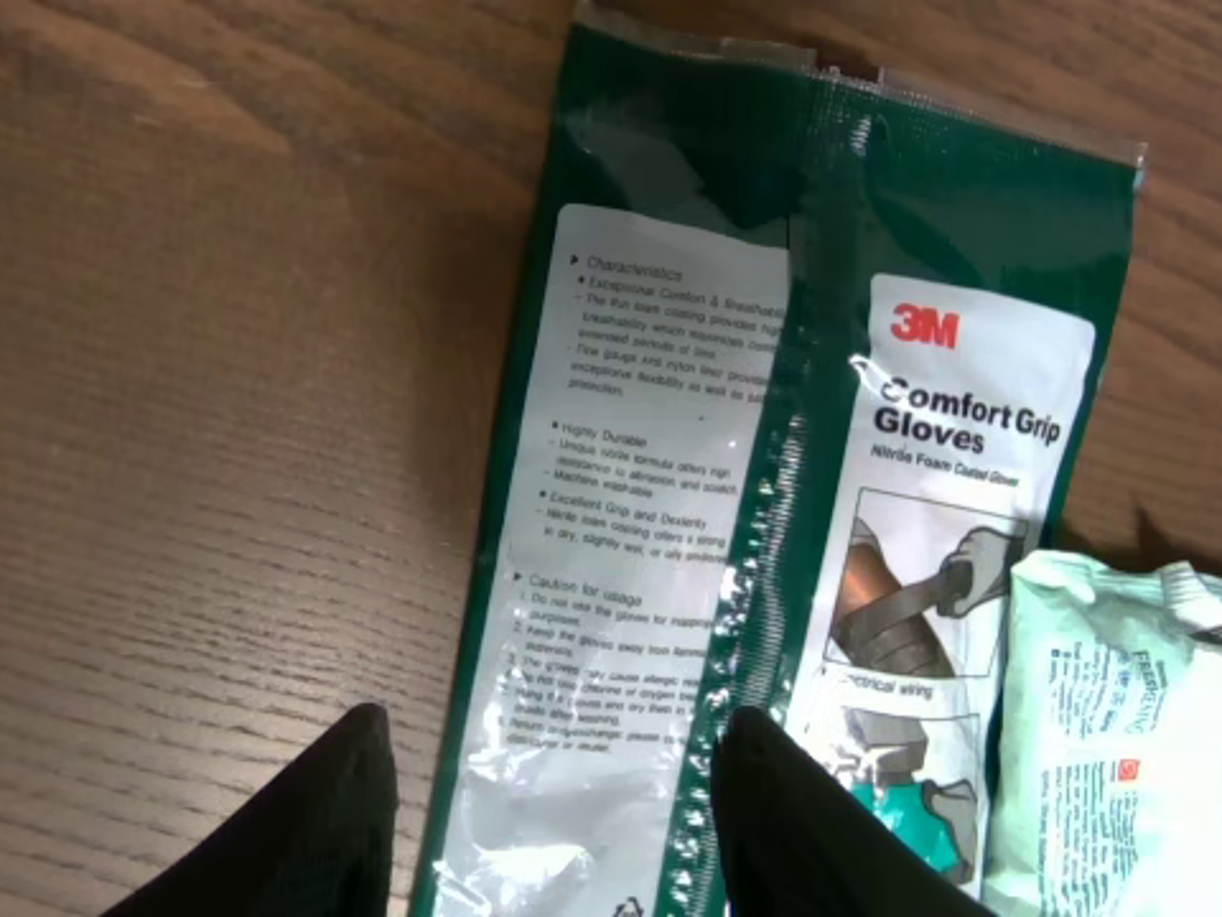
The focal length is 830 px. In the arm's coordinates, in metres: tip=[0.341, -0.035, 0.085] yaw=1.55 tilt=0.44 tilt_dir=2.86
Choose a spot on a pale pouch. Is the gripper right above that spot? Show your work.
Pale pouch: at (1167, 739)
Spot straight below the gripper: (495, 601)
Gap right in the picture ≈ 0.150 m
Gap up in the picture ≈ -0.030 m
Picture right, in the arm's axes = (cos(yaw), sin(yaw)) = (cos(1.55), sin(1.55)) = (0.021, 1.000)
Picture up, in the arm's axes = (-sin(yaw), cos(yaw)) = (-1.000, 0.021)
Move = gap right × picture right + gap up × picture up = 0.150 × (0.021, 1.000) + (-0.030) × (-1.000, 0.021) = (0.033, 0.149) m
New position = tip + move = (0.341, -0.035) + (0.033, 0.149) = (0.374, 0.114) m
Length of the move = √(0.033² + 0.149²) = 0.153 m
Lined up (within 0.02 m)? 0.153 ≥ 0.02, so no
